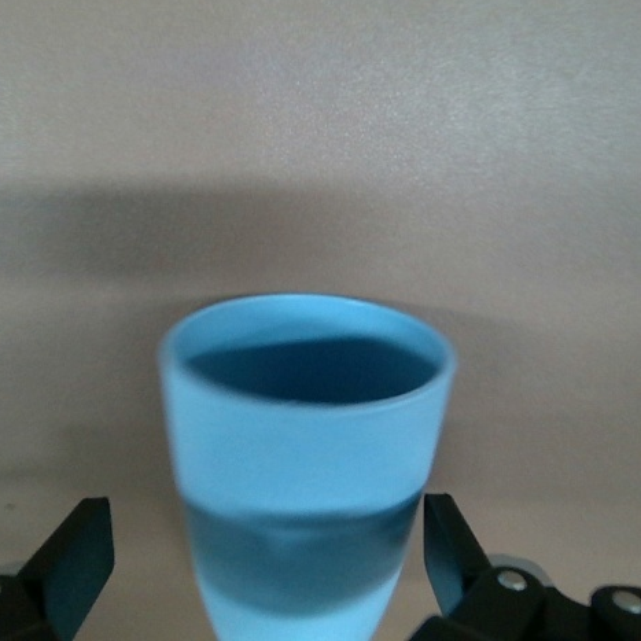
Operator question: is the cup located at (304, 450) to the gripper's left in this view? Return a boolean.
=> False
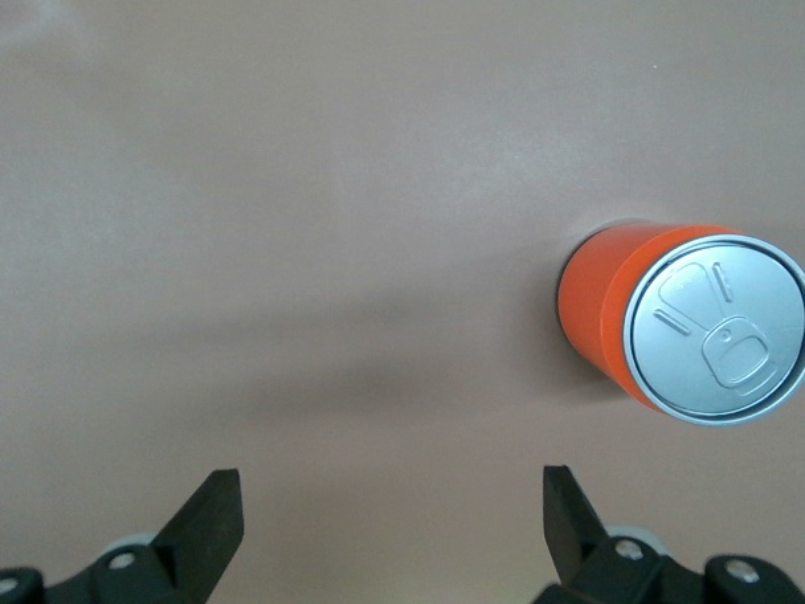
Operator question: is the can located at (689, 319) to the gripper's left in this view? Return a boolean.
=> False
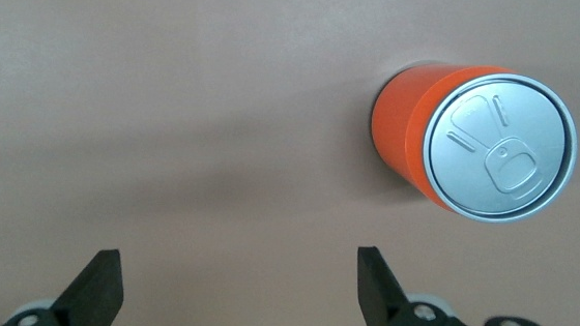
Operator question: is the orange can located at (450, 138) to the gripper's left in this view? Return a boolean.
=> False
